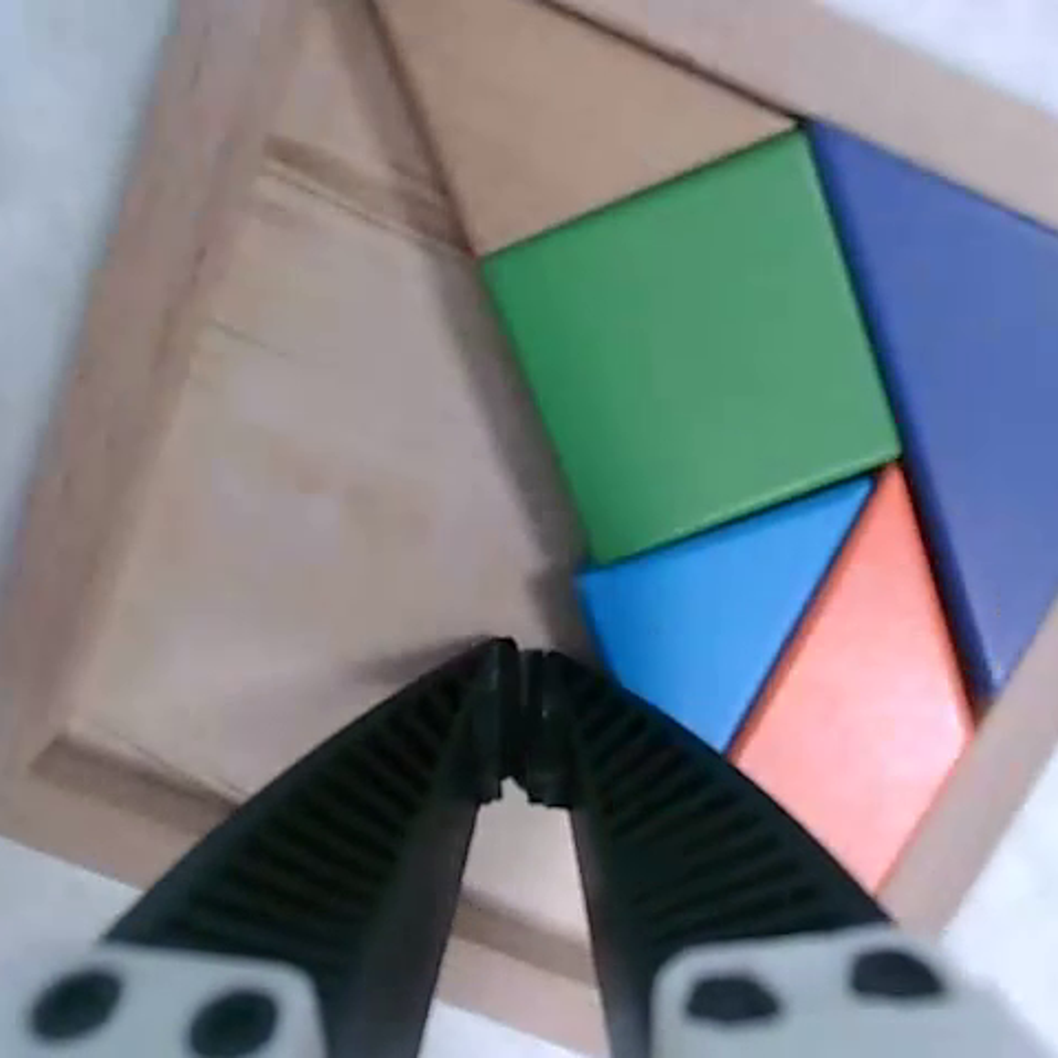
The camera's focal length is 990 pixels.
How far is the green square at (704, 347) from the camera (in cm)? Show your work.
Physical span ≈ 3.4 cm
Edges: (542, 411), (852, 291)
Apparent span = √((852 − 542)² + (411 − 291)²) = 332 px
Depth = focal length × physical span / apparent span = 990 × 3.4 / 332 = 10.1 cm
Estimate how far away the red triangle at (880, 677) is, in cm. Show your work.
Physical span ≈ 2.2 cm
Edges: (799, 633), (971, 727)
Apparent span = √((971 − 799)² + (727 − 633)²) = 196 px
Depth = focal length × physical span / apparent span = 990 × 2.2 / 196 = 11.1 cm
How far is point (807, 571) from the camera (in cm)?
10.6
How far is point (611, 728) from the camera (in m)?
0.106
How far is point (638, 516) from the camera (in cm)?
10.5
